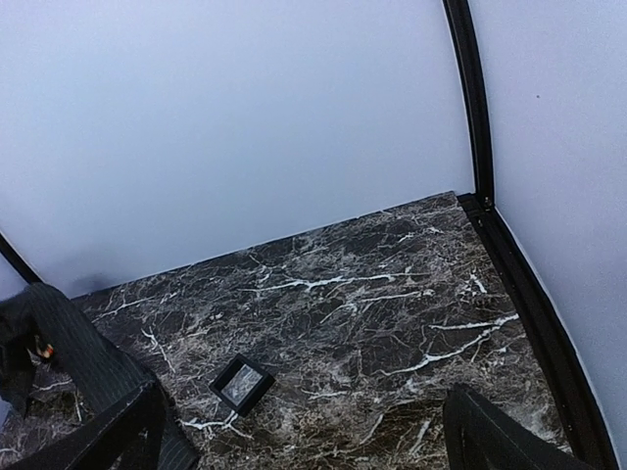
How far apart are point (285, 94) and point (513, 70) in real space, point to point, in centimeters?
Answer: About 33 centimeters apart.
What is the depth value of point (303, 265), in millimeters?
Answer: About 579 millimeters.
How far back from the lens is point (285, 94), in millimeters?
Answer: Depth: 494 millimeters.
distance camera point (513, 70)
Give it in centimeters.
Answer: Around 32 centimeters.
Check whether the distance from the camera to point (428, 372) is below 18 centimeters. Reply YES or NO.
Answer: NO
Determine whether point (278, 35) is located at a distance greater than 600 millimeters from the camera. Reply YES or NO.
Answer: NO
